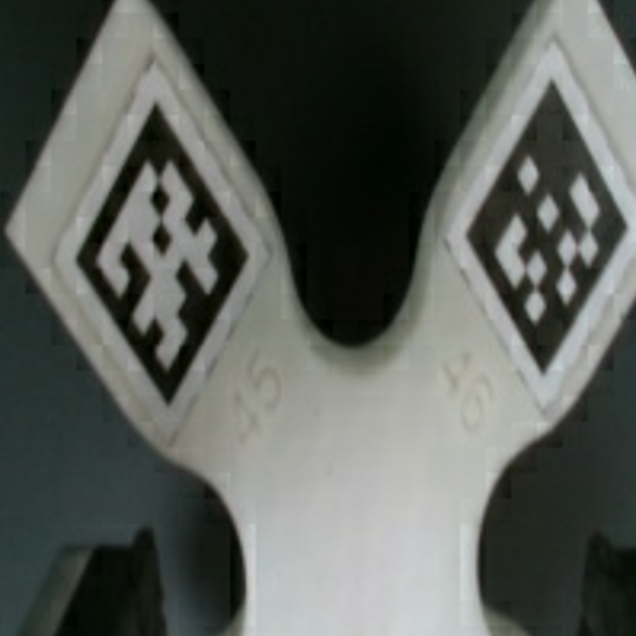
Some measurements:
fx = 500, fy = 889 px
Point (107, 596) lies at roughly 0.07 m from the camera.
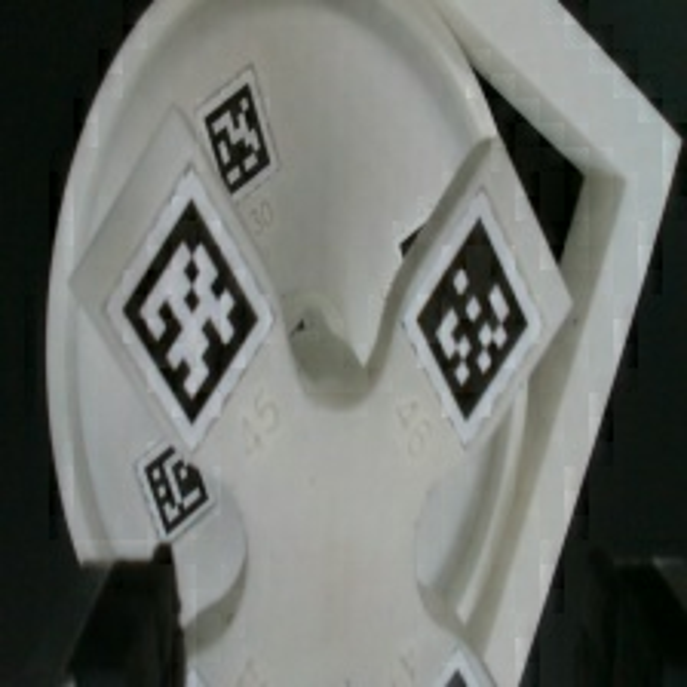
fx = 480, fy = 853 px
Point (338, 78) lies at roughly 0.21 m from the camera.
